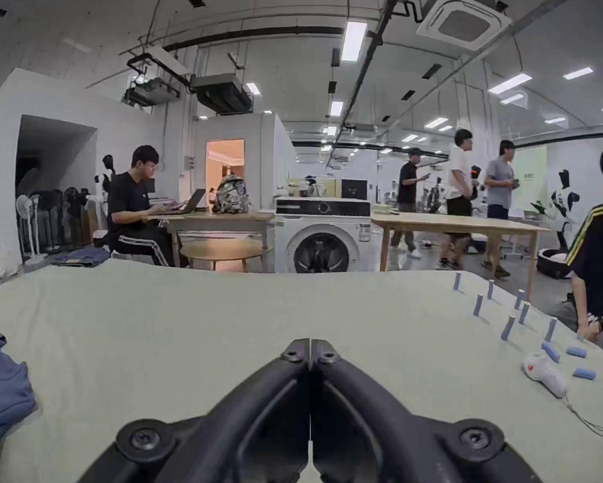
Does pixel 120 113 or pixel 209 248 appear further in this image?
pixel 120 113

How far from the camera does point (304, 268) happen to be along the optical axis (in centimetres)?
154.4

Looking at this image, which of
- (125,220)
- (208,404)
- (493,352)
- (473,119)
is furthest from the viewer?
(473,119)

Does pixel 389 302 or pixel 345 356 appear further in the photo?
pixel 389 302

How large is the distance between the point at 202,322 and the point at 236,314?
93mm

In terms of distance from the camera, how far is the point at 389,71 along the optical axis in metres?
6.172

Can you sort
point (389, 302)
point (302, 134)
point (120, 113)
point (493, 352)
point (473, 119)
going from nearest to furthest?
point (493, 352) < point (389, 302) < point (120, 113) < point (473, 119) < point (302, 134)

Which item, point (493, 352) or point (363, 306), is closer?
point (493, 352)

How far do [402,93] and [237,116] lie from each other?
20.470 feet

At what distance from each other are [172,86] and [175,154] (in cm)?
178.5

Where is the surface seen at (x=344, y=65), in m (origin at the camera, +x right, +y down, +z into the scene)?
(1.331, -5.630, 6.210)

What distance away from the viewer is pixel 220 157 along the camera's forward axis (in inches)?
255.80

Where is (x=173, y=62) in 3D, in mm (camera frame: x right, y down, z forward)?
(-2384, -3246, 3132)

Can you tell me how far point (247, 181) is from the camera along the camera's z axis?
6219mm

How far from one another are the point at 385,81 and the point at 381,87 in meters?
0.474

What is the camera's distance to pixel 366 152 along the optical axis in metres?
7.734

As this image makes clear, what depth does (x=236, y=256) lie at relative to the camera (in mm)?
1638

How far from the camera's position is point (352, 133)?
25.923ft

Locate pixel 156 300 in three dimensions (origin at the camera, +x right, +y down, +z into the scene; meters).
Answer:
(-0.447, 0.182, 0.636)

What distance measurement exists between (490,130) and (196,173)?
27.348 feet

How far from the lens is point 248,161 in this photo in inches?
240.73

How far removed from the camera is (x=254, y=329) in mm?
539

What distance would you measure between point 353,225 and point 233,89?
4932 mm
